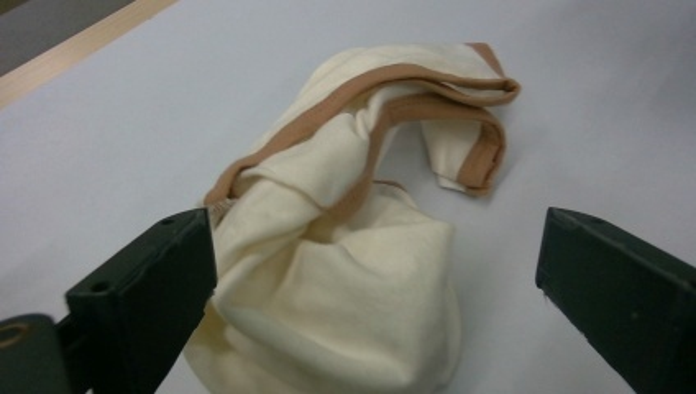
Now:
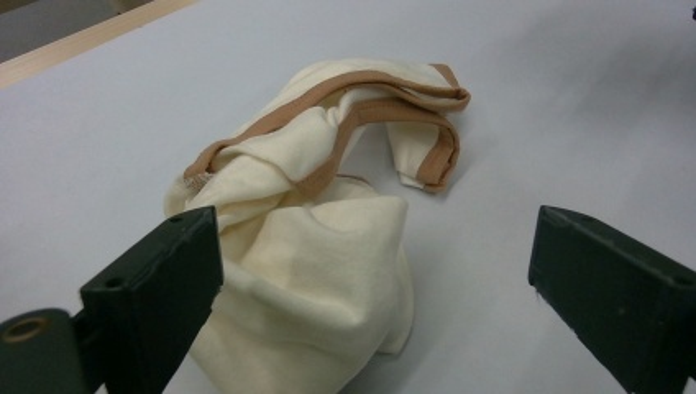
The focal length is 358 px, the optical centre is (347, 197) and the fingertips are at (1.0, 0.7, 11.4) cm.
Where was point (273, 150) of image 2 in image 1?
[299, 173]
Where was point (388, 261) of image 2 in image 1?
[437, 307]
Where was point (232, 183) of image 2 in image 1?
[256, 217]
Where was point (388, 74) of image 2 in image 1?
[424, 68]
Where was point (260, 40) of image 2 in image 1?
[276, 25]
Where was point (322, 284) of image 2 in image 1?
[365, 336]
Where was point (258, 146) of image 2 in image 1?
[282, 169]
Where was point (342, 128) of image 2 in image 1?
[373, 136]
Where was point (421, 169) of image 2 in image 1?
[462, 171]
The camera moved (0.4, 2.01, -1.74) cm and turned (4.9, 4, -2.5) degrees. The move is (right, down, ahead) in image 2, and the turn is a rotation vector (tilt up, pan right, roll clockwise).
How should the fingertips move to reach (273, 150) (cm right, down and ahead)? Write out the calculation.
In image 1: (299, 173)
Lens distortion: small
Corrected for the turn = (299, 173) rotated by (-4.9, -4, 2.5) degrees = (274, 201)
Shift in y = 201 - 150 = 51 px
Pixels from centre = 201 - 197 = 4 px
Depth = (focal length * move down - pixels from centre * move ahead) / shift = (358 * 2.01 - 4 * (-1.74)) / 51 = (719.58 - (-6.96)) / 51 = 726.54 / 51 = 14.2 cm
Right of the camera = (x - centre x) * depth / focal length = (273 - 347) * 14.2 / 358 = -2.9 cm
Down from the camera = (y - centre y) * depth / focal length = (150 - 197) * 14.2 / 358 = -1.9 cm
From the fingertips = (right, down, depth) - fingertips = (-2.9, -1.9, 14.2) - (1.0, 0.7, 11.4) = (-3.9, -2.6, 2.8) cm
Is that point where the fingertips would close? no
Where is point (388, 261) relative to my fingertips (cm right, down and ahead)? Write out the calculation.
In image 1: (437, 307)
Lens distortion: small
Corrected for the turn = (437, 307) rotated by (-4.9, -4, 2.5) degrees = (408, 343)
Shift in y = 343 - 261 = 82 px
Pixels from centre = 343 - 197 = 146 px
Depth = (focal length * move down - pixels from centre * move ahead) / shift = (358 * 2.01 - 146 * (-1.74)) / 82 = (719.58 - (-254.04)) / 82 = 973.62 / 82 = 11.9 cm
Right of the camera = (x - centre x) * depth / focal length = (388 - 347) * 11.9 / 358 = 1.4 cm
Down from the camera = (y - centre y) * depth / focal length = (261 - 197) * 11.9 / 358 = 2.1 cm
From the fingertips = (right, down, depth) - fingertips = (1.4, 2.1, 11.9) - (1.0, 0.7, 11.4) = (0.4, 1.4, 0.5) cm
Is that point where the fingertips would close? maybe
